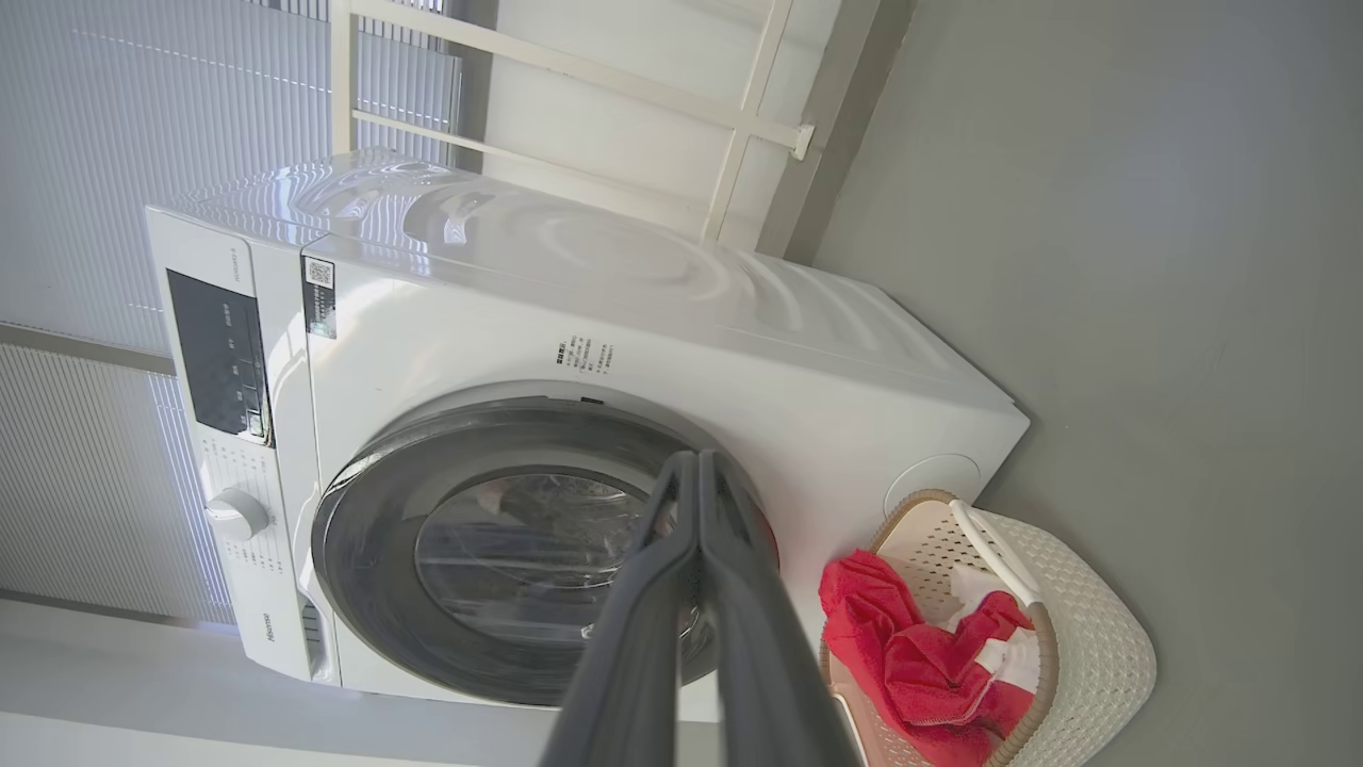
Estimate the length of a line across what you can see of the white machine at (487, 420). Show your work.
Physical size ≈ 76.4 cm
Endpoints: (201, 480), (928, 330)
Size in pixels = √((928 - 201)² + (480 - 330)²) = 742 px
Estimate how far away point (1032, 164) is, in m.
0.59
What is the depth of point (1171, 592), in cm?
36.5
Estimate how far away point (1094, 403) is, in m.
0.46
